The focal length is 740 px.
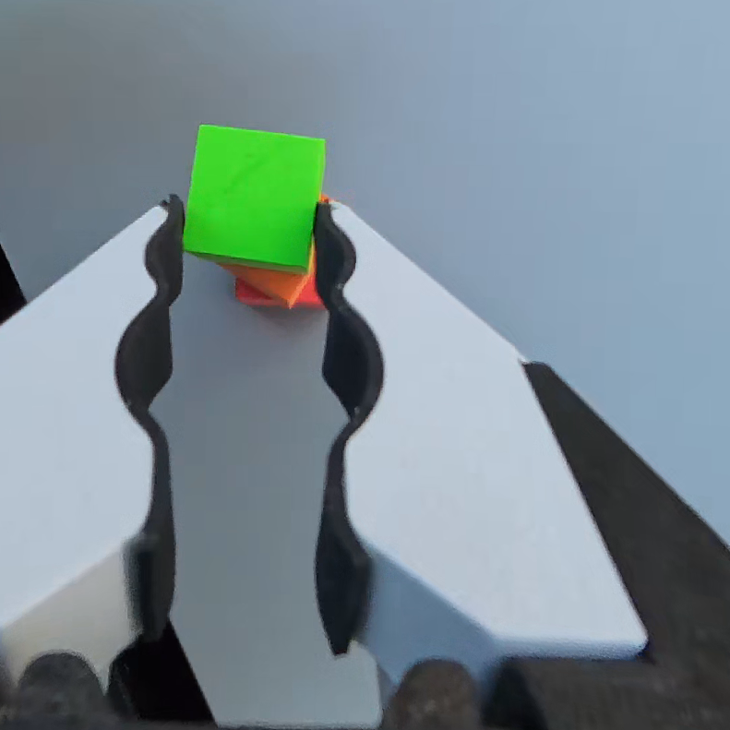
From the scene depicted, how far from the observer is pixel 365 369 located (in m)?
0.101

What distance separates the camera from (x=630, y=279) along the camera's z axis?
22.3cm

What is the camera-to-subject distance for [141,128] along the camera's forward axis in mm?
211

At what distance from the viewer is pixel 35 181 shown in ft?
0.686

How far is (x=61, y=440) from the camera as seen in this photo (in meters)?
0.079

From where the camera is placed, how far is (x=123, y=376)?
0.089 metres
